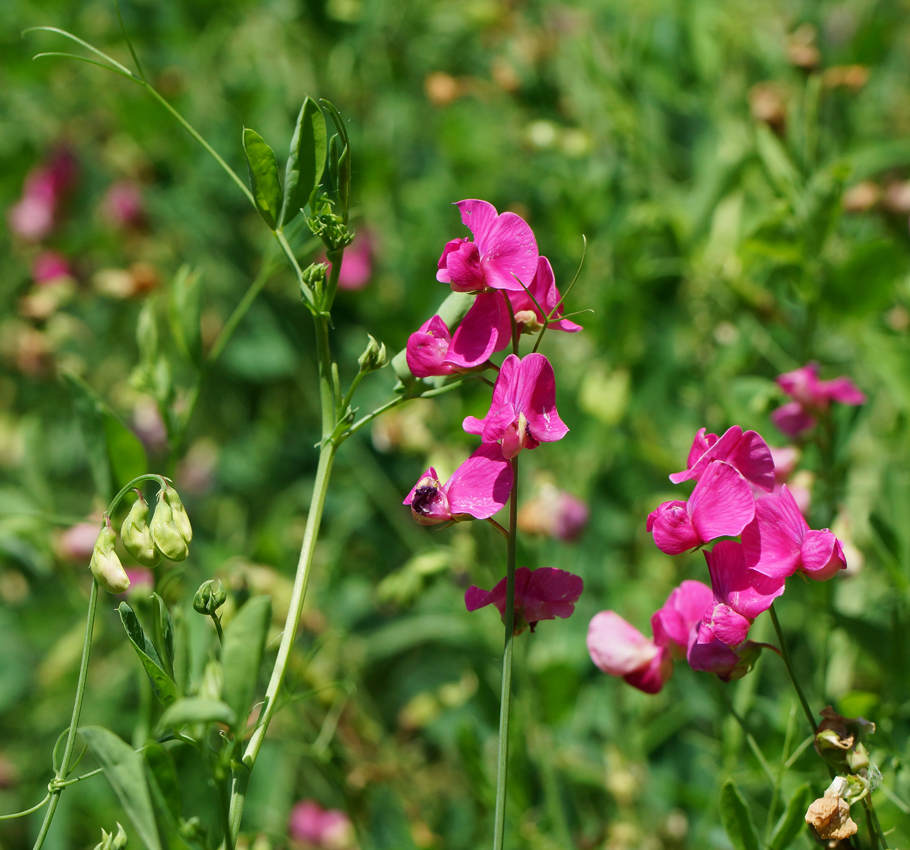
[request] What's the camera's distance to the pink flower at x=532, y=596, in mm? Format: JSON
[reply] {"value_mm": 197}
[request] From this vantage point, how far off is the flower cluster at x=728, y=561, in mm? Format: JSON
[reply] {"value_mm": 191}
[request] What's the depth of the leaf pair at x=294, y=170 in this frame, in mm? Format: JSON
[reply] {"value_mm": 200}
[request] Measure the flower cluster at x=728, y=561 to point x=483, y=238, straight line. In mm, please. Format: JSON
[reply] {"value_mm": 57}
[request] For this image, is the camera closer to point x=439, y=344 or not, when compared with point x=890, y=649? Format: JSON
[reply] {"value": true}
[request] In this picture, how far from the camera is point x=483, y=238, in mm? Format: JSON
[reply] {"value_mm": 193}
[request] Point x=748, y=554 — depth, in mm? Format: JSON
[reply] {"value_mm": 189}
